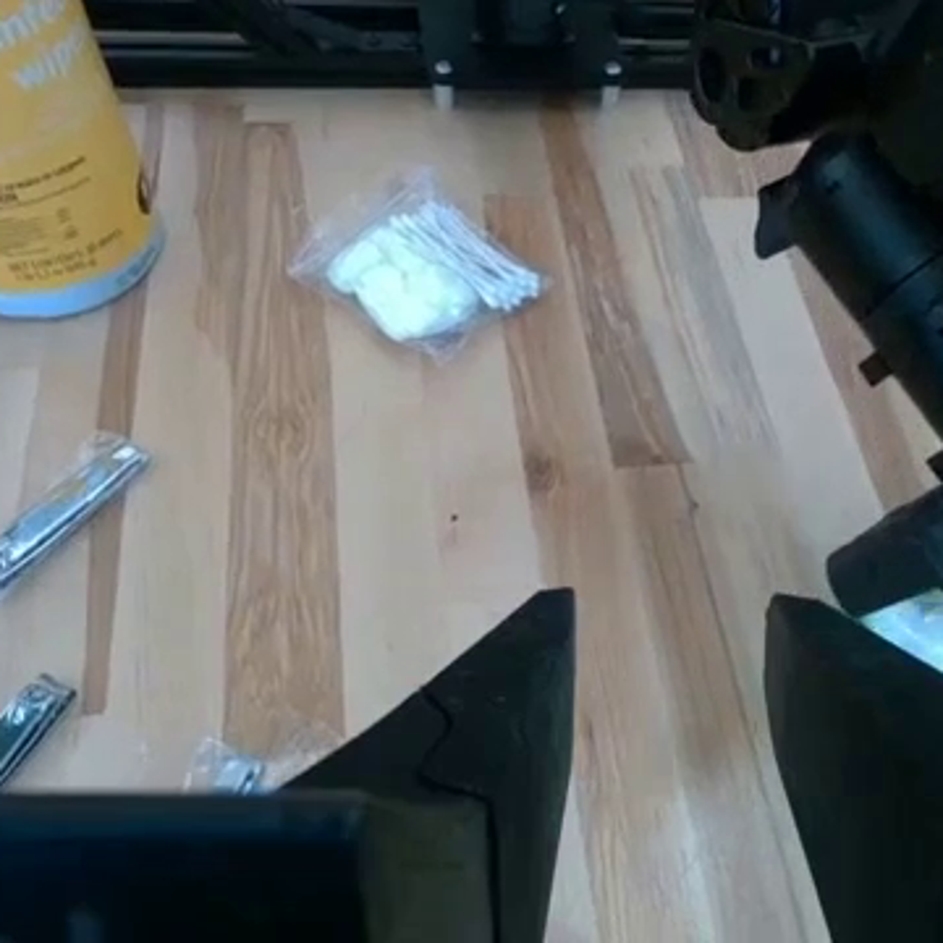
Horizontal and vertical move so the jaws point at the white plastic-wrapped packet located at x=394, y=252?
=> 11.5 cm left, 0.8 cm up
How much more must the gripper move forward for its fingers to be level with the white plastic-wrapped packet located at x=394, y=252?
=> Roughly 36.1 cm
